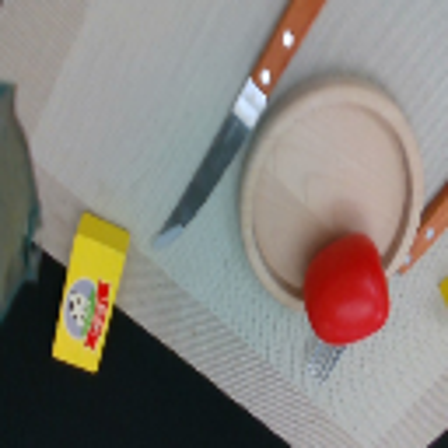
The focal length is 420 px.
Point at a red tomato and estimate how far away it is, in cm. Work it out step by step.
Position in the image: (344, 295)
Opposite edges: (306, 290), (386, 290)
Size in pixels = 386 - 306 = 80 px
True size ≈ 5.0 cm
Distance = focal length · true size / size in pixels = 420 · 5.0 / 80 = 26.2 cm
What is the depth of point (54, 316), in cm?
33.1
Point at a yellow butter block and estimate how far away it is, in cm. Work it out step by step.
Position in the image: (99, 246)
Opposite edges: (67, 287), (114, 299)
Size in pixels = √((114 - 67)² + (299 - 287)²) = 49 px
True size ≈ 3.3 cm
Distance = focal length · true size / size in pixels = 420 · 3.3 / 49 = 28.3 cm
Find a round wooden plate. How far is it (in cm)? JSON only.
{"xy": [337, 159], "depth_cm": 29.0}
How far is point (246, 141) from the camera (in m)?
0.286
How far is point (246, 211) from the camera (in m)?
0.290
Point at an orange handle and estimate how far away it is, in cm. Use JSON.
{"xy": [299, 15], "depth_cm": 25.2}
